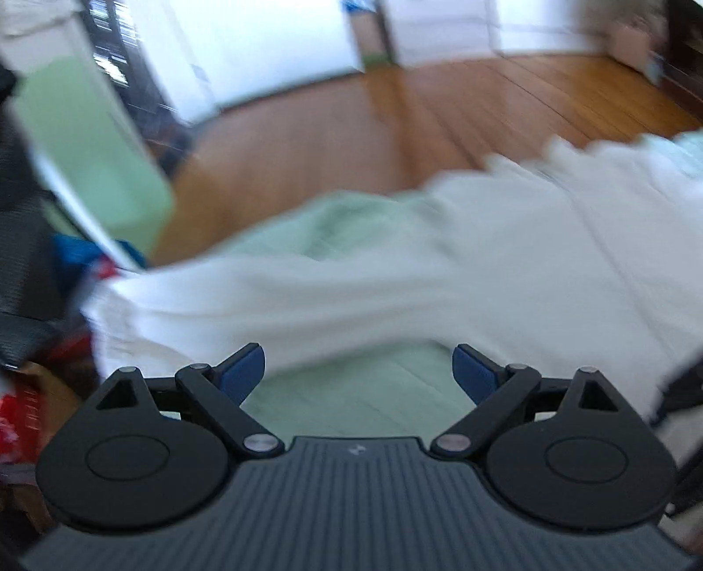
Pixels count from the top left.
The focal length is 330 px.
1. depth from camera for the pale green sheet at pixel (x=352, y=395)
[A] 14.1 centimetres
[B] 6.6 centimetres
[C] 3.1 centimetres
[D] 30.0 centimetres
D
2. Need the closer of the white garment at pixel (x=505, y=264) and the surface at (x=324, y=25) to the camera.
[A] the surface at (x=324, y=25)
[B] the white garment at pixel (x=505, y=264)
B
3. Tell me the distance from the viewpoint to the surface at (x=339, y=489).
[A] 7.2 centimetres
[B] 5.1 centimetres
B
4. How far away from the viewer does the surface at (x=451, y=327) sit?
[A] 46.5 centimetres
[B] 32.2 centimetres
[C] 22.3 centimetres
B
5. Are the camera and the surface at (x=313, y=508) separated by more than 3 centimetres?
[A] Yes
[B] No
A
